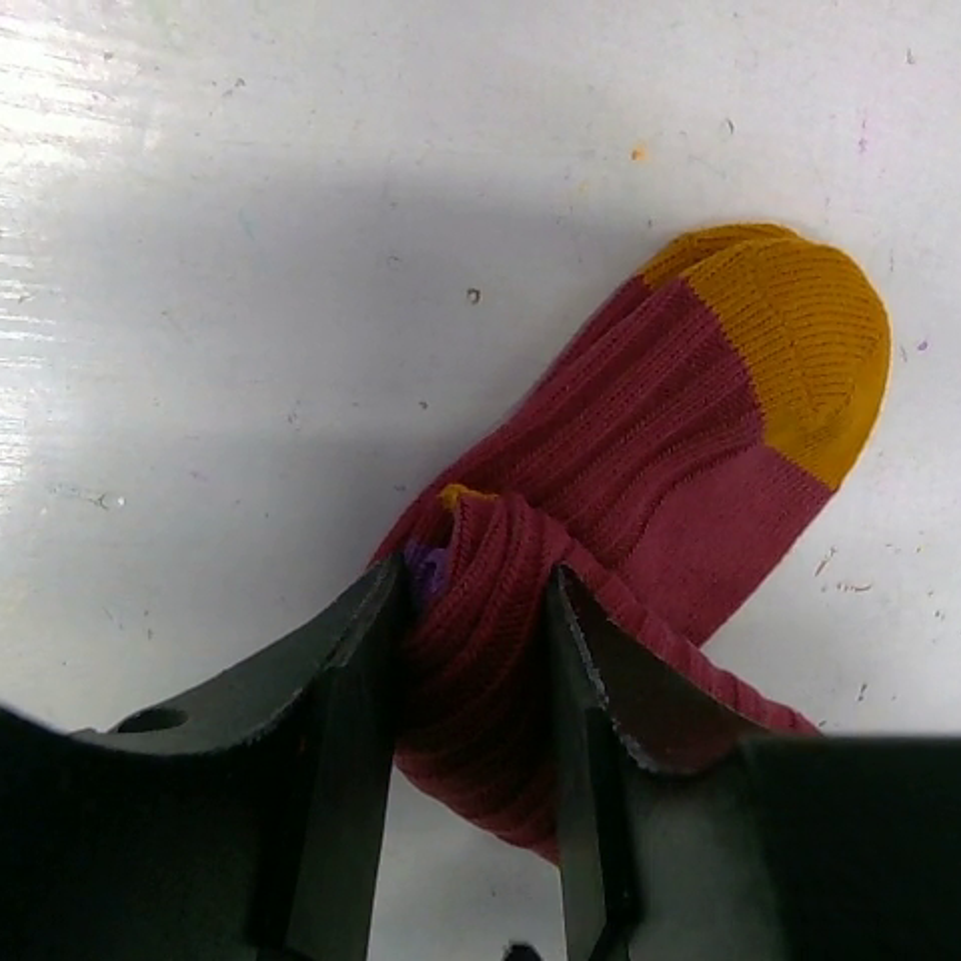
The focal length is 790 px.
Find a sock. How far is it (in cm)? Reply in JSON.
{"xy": [705, 411], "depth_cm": 15.8}
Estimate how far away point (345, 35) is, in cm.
12.6
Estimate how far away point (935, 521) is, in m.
0.22
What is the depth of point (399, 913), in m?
0.19
